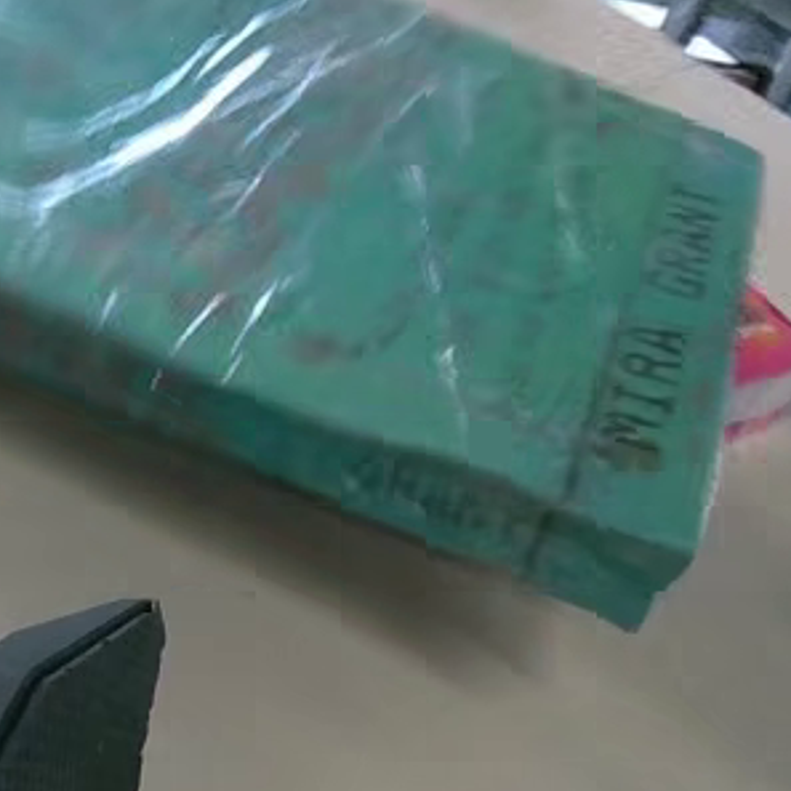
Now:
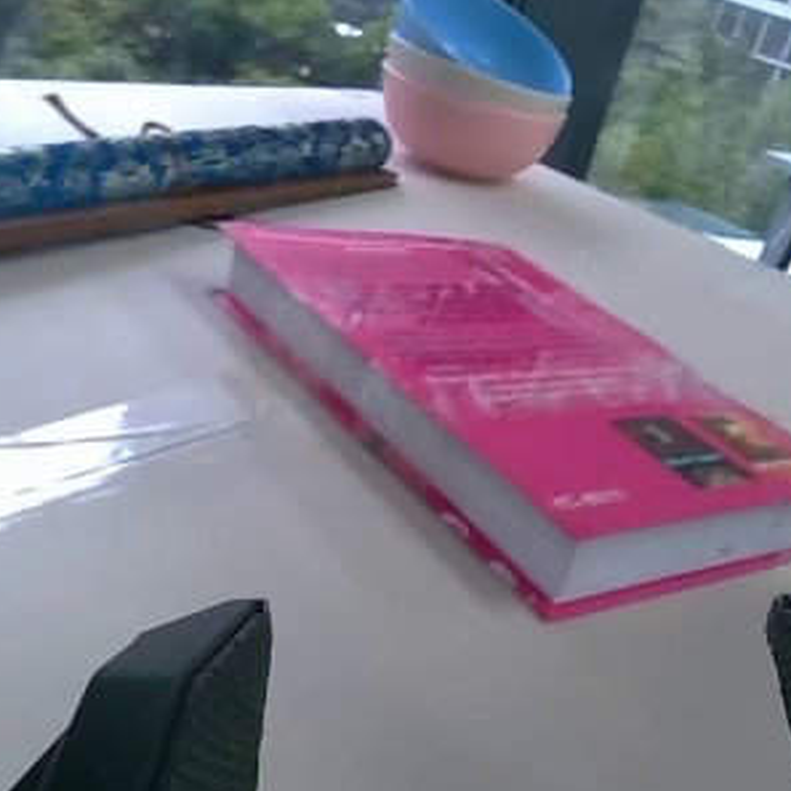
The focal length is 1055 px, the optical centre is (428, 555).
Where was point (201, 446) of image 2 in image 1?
hidden
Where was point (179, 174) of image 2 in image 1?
out of view
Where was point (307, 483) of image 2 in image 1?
hidden
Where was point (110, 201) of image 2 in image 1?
out of view
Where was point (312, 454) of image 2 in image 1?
hidden
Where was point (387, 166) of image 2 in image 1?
out of view
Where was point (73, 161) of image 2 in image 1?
out of view
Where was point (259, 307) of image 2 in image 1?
hidden
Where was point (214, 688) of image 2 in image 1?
on the gripper
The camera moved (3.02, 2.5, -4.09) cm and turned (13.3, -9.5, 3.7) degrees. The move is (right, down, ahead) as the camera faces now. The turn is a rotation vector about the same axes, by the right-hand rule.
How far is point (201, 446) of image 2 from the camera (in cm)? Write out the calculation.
Same point in image 1: hidden, so can't triangulate
Depth by eye: about 31.9 cm
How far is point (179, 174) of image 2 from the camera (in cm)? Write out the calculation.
Same point in image 1: out of view, so can't triangulate
Depth by eye: about 49.1 cm
